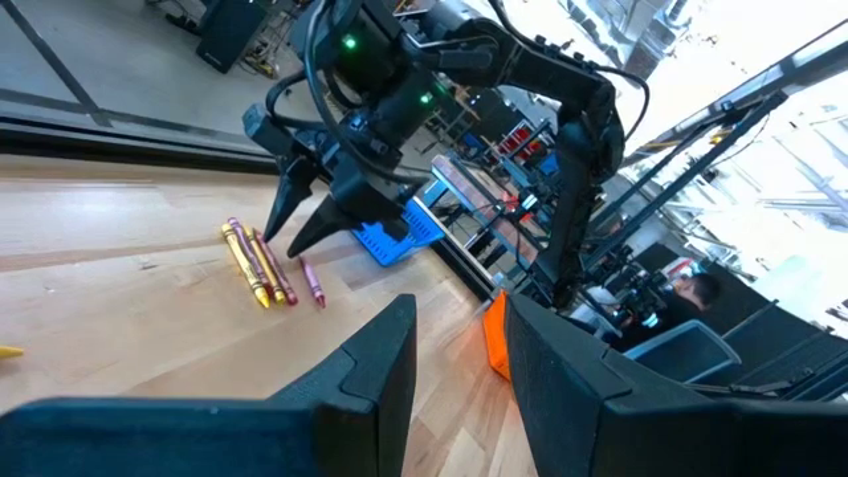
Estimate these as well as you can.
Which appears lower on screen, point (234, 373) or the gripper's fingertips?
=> Point (234, 373)
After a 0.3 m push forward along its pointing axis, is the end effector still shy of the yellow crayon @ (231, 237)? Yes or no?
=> No
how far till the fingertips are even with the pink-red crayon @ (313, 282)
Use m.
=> Approx. 0.285 m
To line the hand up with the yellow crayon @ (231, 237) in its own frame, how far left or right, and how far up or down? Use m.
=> 0.184 m to the left; 0.070 m down
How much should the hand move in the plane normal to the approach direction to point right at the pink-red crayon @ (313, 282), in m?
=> 0.122 m to the left; 0.126 m down
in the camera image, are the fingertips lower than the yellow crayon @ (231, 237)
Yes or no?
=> Yes
